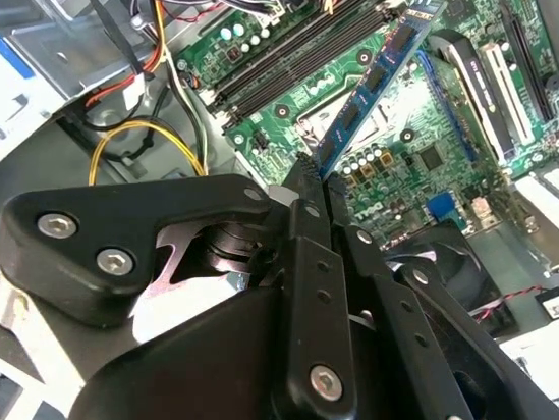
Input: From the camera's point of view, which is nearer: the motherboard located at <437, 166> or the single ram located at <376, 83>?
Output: the single ram
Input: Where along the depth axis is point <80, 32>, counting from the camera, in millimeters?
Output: 219 mm
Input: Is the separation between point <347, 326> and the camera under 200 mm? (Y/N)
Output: Y
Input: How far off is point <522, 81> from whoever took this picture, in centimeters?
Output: 30.8 cm
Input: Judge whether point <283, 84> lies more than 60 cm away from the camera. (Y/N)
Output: N
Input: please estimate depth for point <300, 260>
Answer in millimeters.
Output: 90 mm
